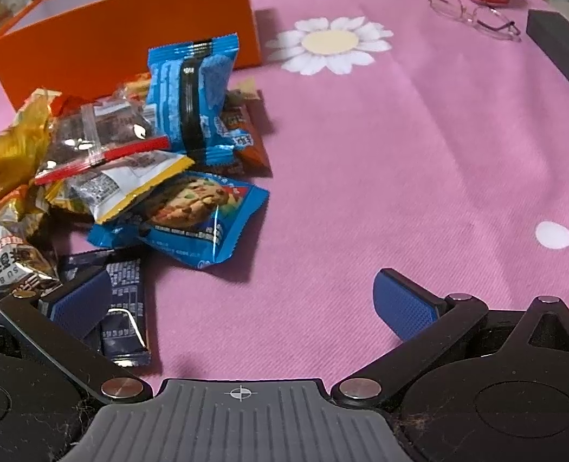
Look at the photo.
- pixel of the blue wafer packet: (191, 97)
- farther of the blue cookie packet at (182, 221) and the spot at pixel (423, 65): spot at pixel (423, 65)
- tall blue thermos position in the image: can't see any tall blue thermos
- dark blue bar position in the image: (123, 308)
